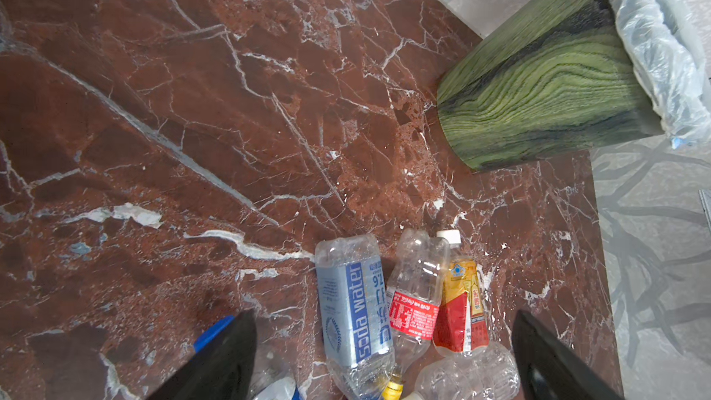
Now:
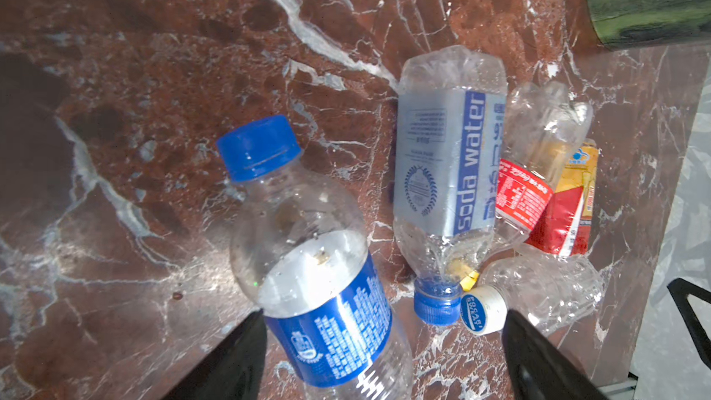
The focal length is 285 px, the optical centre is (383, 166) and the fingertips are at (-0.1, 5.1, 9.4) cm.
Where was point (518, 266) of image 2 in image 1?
[436, 368]
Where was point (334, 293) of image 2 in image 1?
out of view
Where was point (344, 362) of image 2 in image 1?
out of view
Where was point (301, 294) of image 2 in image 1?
out of view
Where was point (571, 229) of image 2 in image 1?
[466, 328]
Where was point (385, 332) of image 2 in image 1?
out of view
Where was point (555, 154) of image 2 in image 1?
[429, 279]
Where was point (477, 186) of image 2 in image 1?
[368, 322]
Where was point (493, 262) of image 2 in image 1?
[422, 369]
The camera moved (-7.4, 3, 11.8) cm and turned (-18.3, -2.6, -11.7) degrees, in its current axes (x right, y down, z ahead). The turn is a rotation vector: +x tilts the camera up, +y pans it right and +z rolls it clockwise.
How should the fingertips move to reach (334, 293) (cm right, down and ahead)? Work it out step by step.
In image 1: out of view, so can't triangulate
Estimated depth ≈ 12.0 cm
Right of the camera ≈ -2.1 cm
Down from the camera ≈ 5.0 cm
Offset = (right, down, depth) - fingertips = (-2.1, 5.0, 12.0) - (-0.1, 5.1, 9.4) = (-2.0, -0.1, 2.6) cm
Would closing now pinch that exact spot? no
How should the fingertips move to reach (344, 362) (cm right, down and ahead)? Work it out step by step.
In image 1: out of view, so can't triangulate
Estimated depth ≈ 12.8 cm
Right of the camera ≈ -1.8 cm
Down from the camera ≈ 8.3 cm
Offset = (right, down, depth) - fingertips = (-1.8, 8.3, 12.8) - (-0.1, 5.1, 9.4) = (-1.7, 3.2, 3.4) cm
Would closing now pinch that exact spot? no
